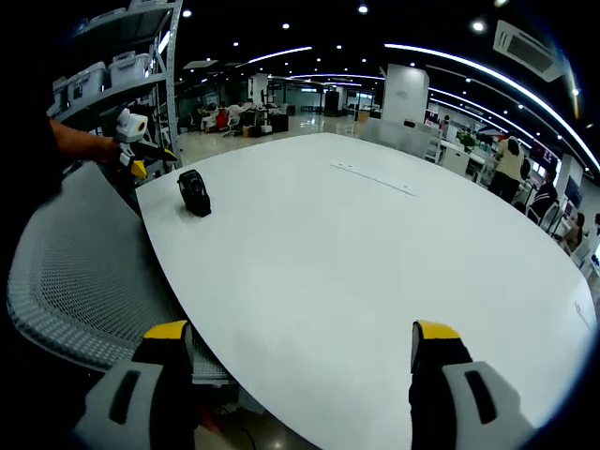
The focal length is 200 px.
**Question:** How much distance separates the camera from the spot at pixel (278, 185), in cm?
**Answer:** 50.8cm.

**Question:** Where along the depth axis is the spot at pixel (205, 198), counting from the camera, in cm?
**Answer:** 37.5cm.

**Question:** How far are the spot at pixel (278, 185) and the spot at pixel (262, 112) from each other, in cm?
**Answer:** 496.6cm.

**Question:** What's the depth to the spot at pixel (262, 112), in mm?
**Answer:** 4363mm.

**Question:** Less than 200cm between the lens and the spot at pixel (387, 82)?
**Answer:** No.

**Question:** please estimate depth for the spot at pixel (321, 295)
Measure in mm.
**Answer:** 249mm.

